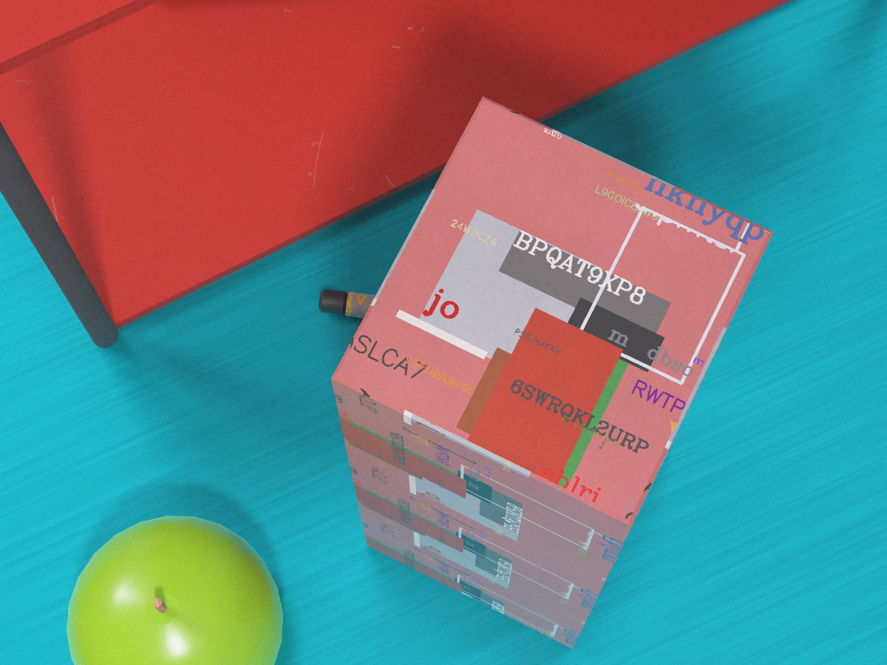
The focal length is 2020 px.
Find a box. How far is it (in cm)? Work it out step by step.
Pixel: (534, 365)
Endpoints: (375, 296), (673, 440)
Apparent span = √((673 − 375)² + (440 − 296)²) = 331 px
Actual span ≈ 6.8 cm
Distance from the camera = focal length × actual span / apparent span = 2020 × 6.8 / 331 = 41.5 cm
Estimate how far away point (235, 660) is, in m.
0.550
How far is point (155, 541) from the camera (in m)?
0.555
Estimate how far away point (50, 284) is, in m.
0.629
